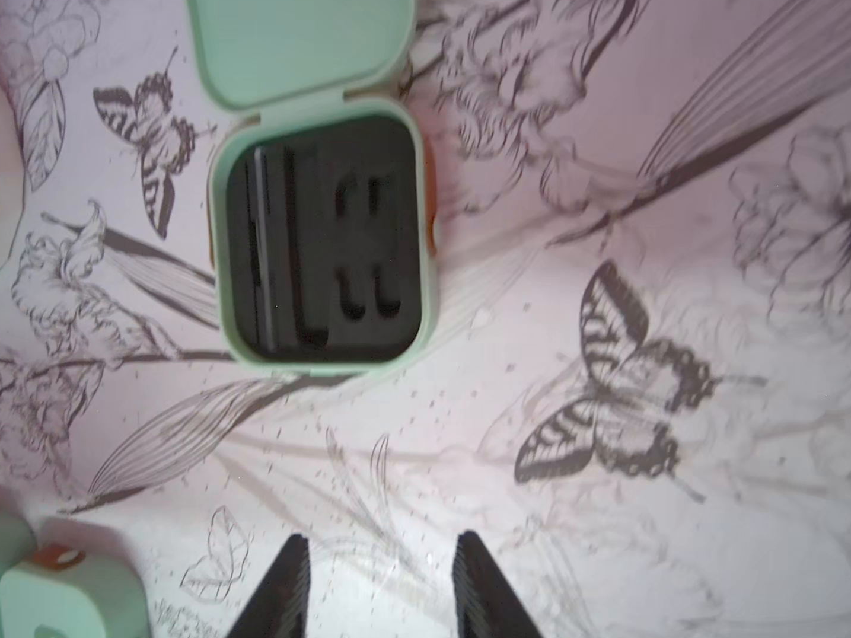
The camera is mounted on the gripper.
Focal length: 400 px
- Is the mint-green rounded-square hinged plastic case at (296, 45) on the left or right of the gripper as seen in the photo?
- Left.
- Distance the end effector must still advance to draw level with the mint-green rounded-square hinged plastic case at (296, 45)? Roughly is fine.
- 15 centimeters.
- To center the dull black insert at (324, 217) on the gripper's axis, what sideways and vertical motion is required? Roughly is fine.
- 3 centimeters to the left, 5 centimeters up.
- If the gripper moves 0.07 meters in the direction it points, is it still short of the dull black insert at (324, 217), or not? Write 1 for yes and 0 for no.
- 1
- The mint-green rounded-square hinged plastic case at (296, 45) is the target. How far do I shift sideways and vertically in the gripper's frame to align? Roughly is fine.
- 4 centimeters to the left, 11 centimeters up.
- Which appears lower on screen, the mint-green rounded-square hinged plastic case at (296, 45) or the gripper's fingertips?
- The gripper's fingertips.
